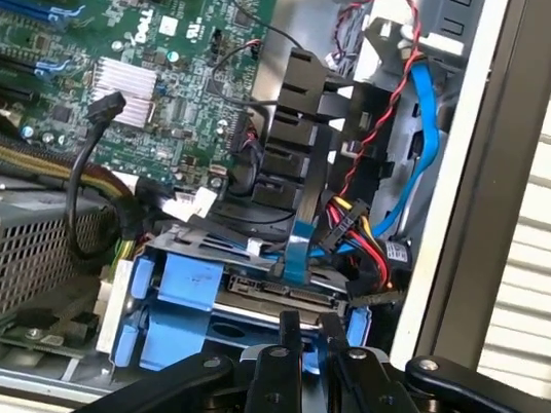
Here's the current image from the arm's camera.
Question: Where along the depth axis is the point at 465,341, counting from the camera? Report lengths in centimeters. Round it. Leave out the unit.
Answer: 19

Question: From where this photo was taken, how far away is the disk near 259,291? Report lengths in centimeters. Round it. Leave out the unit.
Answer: 20

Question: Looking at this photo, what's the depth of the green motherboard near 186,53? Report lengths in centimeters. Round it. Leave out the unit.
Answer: 32

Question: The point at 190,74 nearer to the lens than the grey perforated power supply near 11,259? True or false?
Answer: false

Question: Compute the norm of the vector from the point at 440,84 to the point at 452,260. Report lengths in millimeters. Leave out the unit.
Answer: 93

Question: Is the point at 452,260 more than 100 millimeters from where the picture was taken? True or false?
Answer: true

